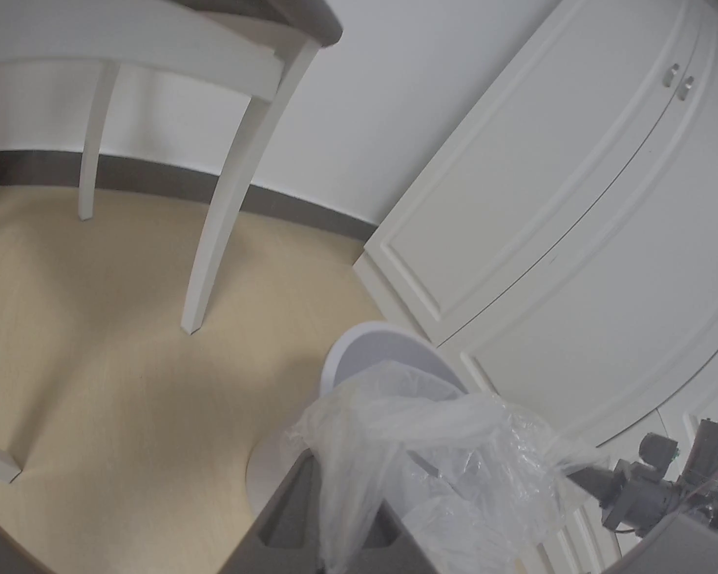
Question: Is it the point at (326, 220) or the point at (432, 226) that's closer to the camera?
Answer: point at (432, 226)

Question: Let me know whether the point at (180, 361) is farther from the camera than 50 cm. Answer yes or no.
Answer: No

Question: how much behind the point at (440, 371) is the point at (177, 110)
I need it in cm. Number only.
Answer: 16.0

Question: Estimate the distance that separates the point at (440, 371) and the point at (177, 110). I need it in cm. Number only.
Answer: 73.8

